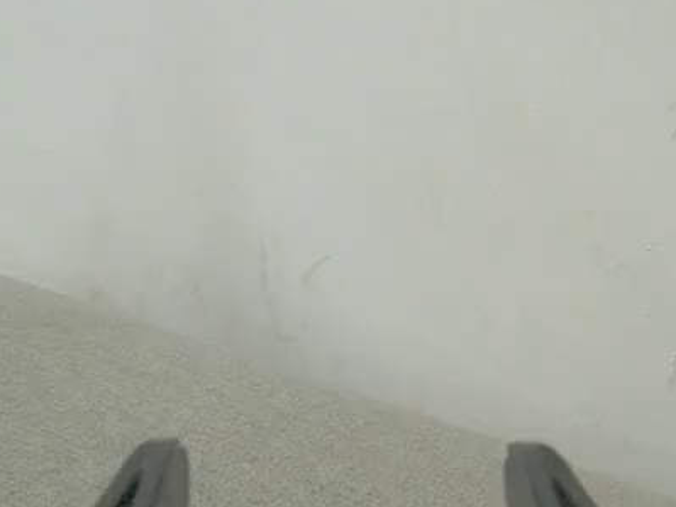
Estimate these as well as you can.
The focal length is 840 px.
Tell me if point column 629, row 97 is beyond 26 cm from the camera.

yes

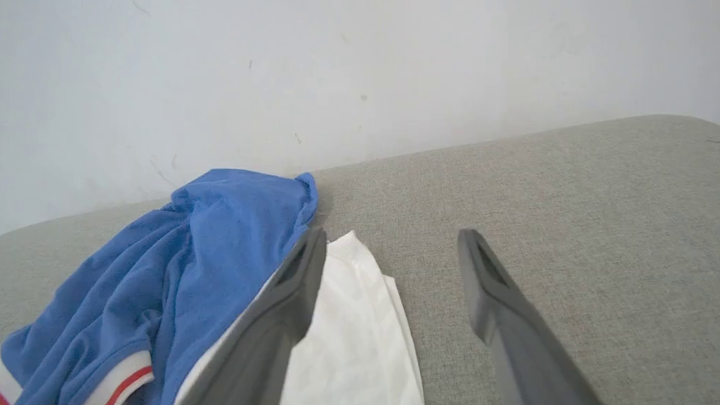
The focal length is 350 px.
Tell me if the garment seen at column 178, row 273 is beyond 60 cm from the camera.

no

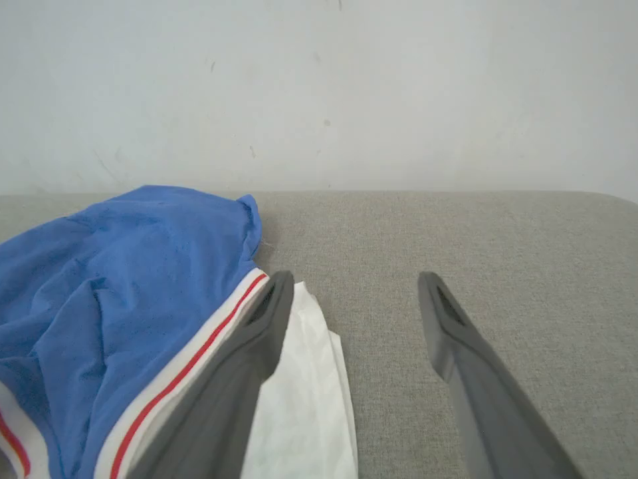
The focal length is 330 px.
Tell me if point column 56, row 65 is beyond 30 cm from the camera.

yes

